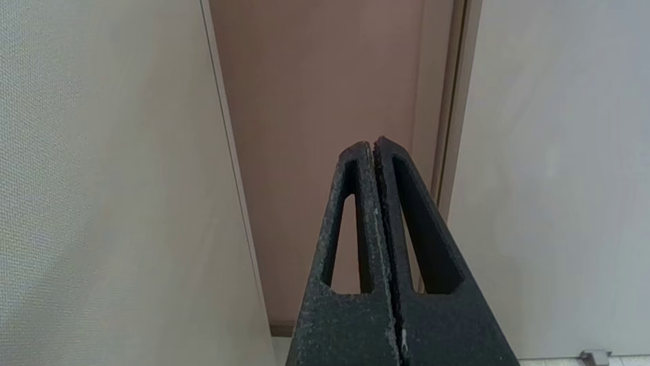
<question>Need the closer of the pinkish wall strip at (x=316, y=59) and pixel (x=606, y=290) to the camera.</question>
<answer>The pinkish wall strip at (x=316, y=59).</answer>
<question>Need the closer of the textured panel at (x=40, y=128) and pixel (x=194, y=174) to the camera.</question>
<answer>The textured panel at (x=40, y=128).</answer>
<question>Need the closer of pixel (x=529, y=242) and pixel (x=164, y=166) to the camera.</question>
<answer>Pixel (x=164, y=166).</answer>
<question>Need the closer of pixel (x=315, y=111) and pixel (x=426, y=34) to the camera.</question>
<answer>Pixel (x=426, y=34).</answer>
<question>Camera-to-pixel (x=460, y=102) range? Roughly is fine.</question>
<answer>It's 59 centimetres away.</answer>
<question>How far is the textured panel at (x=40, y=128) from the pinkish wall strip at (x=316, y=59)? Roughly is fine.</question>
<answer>About 43 centimetres.</answer>
